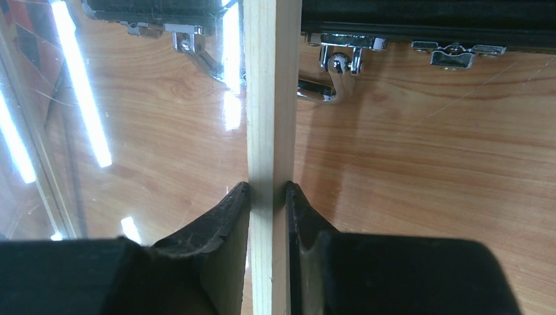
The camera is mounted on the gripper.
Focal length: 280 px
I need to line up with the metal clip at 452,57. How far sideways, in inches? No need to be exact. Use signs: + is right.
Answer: +3
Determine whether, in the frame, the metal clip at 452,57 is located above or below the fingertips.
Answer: above
